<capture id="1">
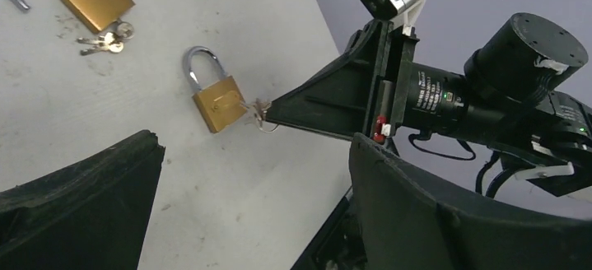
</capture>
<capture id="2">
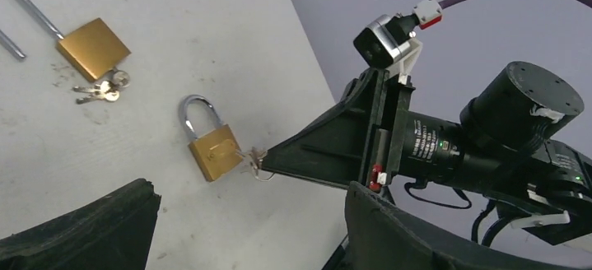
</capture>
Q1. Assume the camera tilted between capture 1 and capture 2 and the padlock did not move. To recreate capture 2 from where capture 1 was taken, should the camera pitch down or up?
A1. up

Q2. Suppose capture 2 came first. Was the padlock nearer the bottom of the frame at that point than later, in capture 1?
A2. yes

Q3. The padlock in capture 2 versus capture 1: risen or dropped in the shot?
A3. dropped

